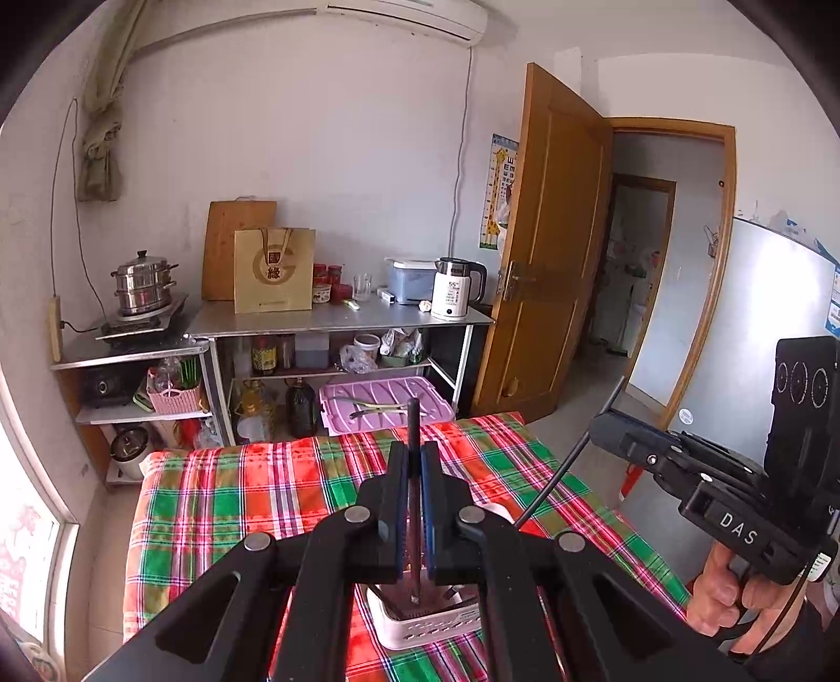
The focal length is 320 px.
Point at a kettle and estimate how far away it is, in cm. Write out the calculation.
Position in the image: (453, 283)
Opposite edges: (456, 319), (462, 259)
Size in the image = sqrt((462 - 456)**2 + (319 - 259)**2) = 60 px
Real size ~ 24.0 cm
Depth = focal length * real size / size in the image = 320 * 24.0 / 60 = 128.0 cm
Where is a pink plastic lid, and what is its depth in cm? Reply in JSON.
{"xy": [383, 392], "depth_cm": 148.6}
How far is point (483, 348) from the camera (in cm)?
147.5
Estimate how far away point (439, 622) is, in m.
0.244
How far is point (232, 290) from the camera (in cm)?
121.6
